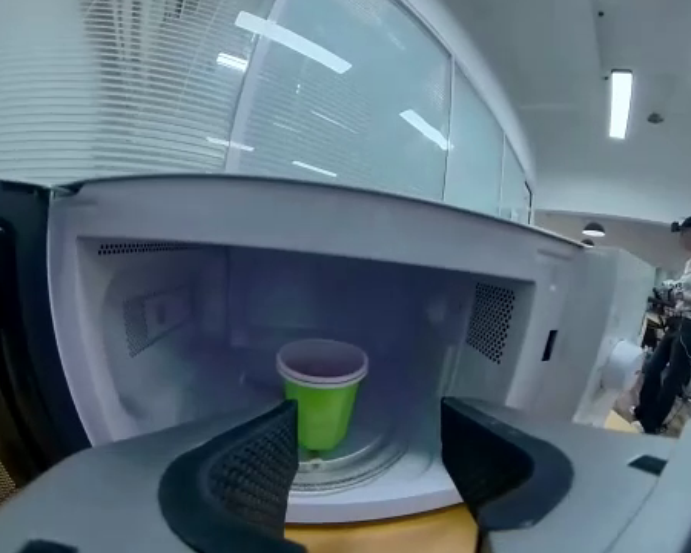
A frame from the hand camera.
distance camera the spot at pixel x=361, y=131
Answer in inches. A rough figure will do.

33 in

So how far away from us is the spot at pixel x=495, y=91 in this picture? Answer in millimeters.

1649 mm

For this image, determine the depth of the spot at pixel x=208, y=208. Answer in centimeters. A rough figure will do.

10 cm

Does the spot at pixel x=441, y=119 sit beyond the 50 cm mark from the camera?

yes

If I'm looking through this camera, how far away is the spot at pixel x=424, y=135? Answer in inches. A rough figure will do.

43 in

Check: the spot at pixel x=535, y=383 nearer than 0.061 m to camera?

no

